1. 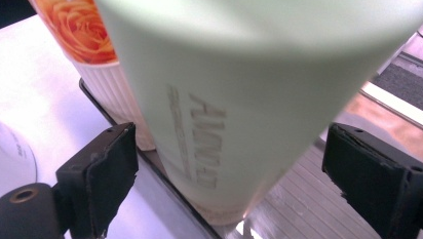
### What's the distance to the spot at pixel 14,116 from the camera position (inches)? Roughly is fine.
10 inches or so.

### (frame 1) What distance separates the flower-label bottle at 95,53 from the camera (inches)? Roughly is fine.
Approximately 4 inches.

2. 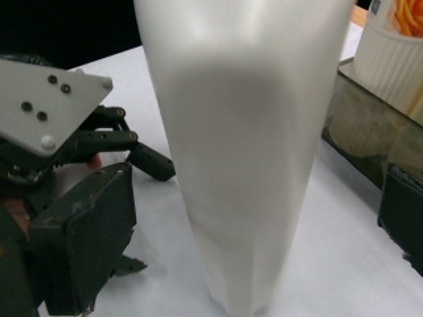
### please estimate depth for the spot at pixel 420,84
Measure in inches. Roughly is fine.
Its depth is about 7 inches.

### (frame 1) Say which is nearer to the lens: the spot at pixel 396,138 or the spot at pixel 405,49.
The spot at pixel 396,138 is in front.

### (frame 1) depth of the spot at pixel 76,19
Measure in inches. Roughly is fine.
Roughly 4 inches.

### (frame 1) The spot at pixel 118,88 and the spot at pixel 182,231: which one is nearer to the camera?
It's the spot at pixel 118,88.

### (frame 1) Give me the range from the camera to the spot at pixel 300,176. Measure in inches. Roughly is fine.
8 inches.

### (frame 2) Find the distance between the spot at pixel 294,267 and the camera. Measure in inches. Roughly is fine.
Approximately 8 inches.

